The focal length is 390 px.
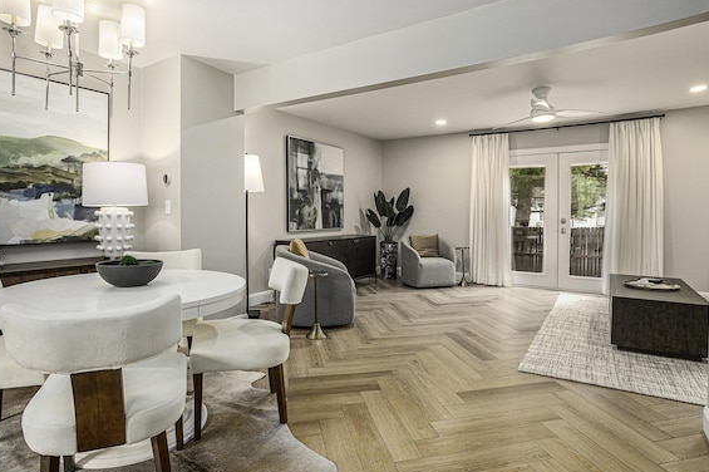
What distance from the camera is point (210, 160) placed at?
148 inches

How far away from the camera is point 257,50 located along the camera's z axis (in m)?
3.34

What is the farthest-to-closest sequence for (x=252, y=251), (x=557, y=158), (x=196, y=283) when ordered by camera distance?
(x=557, y=158) → (x=252, y=251) → (x=196, y=283)

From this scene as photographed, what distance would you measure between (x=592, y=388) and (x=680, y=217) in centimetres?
388

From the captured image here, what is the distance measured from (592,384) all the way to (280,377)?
2.08m

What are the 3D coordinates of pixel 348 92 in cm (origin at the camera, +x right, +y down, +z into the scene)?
(-5, -121, 329)

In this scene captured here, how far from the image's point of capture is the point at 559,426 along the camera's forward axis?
214 centimetres

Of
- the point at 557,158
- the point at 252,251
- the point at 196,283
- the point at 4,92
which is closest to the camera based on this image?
the point at 196,283

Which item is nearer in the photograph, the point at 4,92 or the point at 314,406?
the point at 314,406

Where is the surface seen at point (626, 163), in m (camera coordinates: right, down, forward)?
(3.70, -0.98, 5.21)

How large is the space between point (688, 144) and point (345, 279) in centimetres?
480

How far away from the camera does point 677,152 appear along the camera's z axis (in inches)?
198

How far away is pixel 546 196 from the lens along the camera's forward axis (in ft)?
19.5

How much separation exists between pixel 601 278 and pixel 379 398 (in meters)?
4.57

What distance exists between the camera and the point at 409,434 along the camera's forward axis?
2071 millimetres

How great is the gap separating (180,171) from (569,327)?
4004 mm

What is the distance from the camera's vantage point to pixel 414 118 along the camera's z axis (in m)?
5.59

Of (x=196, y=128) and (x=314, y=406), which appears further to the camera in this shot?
(x=196, y=128)

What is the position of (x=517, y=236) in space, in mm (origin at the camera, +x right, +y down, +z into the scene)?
(2610, 5, 6221)

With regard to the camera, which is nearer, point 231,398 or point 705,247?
point 231,398

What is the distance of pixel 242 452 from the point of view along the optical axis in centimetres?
192

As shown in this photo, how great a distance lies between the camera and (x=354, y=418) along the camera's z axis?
2.24 meters

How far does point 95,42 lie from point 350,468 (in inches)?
143
